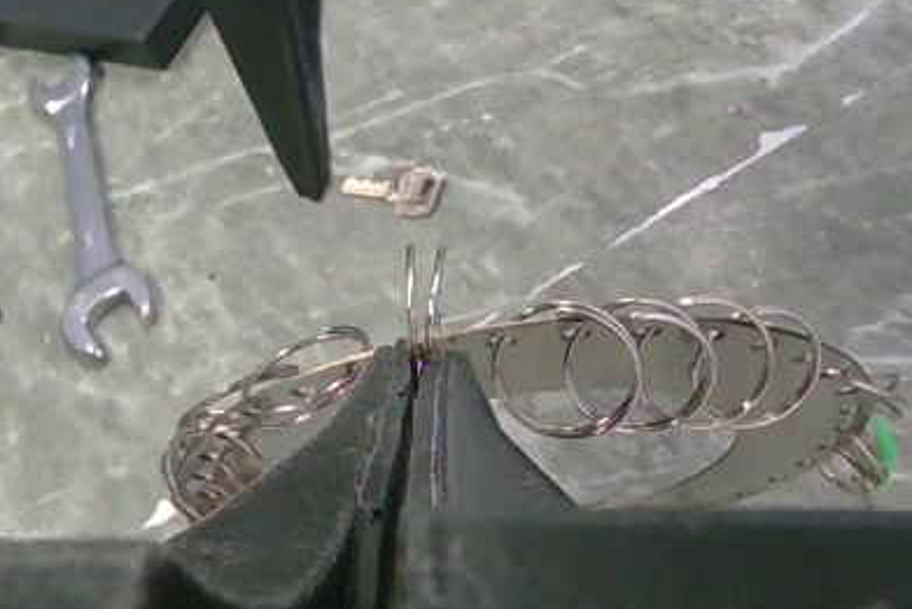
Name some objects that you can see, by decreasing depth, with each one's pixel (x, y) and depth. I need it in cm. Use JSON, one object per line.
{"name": "silver wrench", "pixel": [106, 281], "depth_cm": 49.6}
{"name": "small metal key", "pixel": [414, 192], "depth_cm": 48.0}

